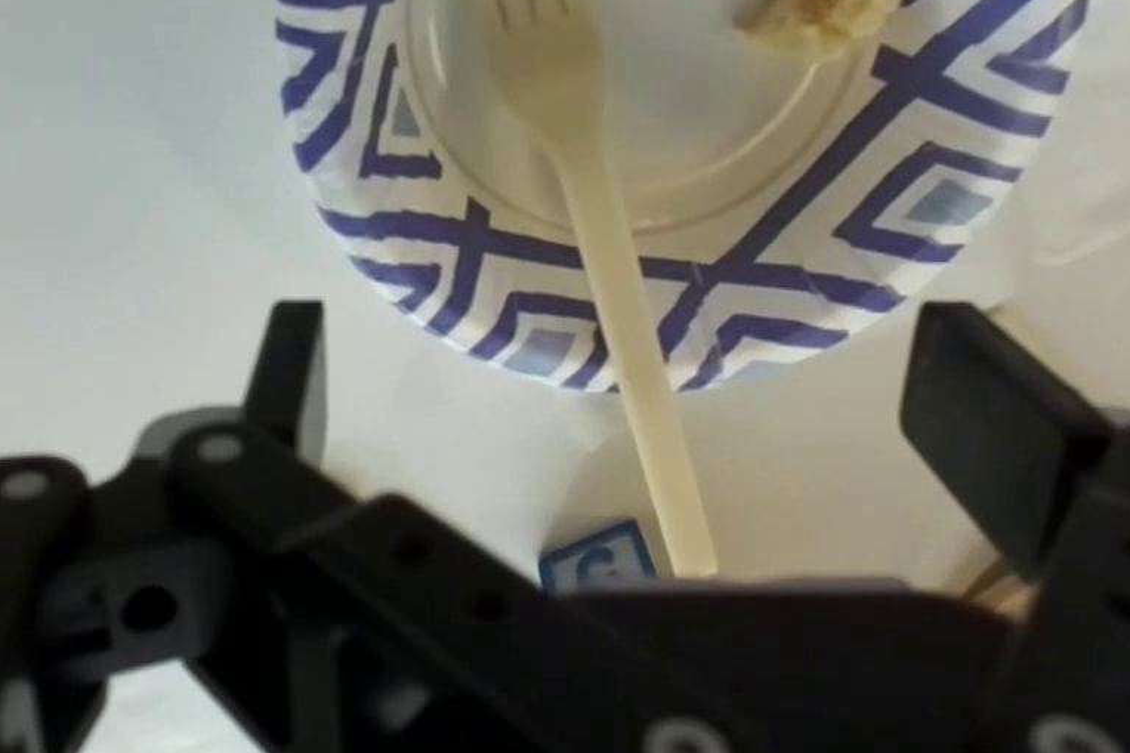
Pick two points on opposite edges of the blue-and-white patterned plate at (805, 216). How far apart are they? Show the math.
Actual size ≈ 14.6 cm
Edges: (281, 45), (1071, 45)
Size in the image = 1071 − 281 = 790 px
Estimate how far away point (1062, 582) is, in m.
0.088
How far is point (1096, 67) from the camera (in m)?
0.240
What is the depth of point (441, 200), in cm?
22.6
